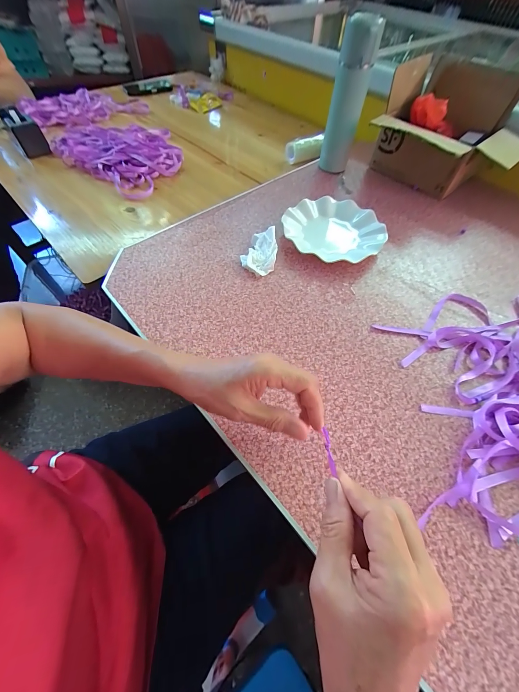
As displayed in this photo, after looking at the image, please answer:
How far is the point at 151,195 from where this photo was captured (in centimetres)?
61.9

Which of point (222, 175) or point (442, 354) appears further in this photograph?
point (222, 175)

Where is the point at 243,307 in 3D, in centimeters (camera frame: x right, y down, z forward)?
(-2.5, -6.1, 41.9)

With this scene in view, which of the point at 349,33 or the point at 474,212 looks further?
the point at 474,212

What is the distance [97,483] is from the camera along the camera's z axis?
1.211 feet

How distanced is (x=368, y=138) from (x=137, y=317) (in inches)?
28.35

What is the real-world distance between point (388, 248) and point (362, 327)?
0.196 meters

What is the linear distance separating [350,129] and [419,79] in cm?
16.1

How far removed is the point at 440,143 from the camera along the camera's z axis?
48.2 cm

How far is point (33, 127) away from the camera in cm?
65.8

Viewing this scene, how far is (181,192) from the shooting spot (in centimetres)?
65.6

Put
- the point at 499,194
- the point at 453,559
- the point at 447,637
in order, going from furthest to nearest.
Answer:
the point at 499,194 > the point at 453,559 > the point at 447,637

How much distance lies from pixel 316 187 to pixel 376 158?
160mm

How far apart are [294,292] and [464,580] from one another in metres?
0.383

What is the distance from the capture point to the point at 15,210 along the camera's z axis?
103.5cm

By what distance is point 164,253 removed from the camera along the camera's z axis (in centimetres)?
47.9

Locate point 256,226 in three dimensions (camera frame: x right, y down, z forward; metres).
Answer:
(-0.006, -0.236, 0.525)

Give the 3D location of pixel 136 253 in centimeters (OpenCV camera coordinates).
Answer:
(-22.0, -16.6, 47.6)

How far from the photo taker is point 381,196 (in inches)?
23.00

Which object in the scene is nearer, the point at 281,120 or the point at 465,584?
the point at 465,584

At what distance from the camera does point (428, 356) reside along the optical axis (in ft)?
1.253

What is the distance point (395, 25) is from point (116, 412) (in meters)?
2.138

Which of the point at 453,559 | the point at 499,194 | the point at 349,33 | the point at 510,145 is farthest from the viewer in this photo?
the point at 499,194
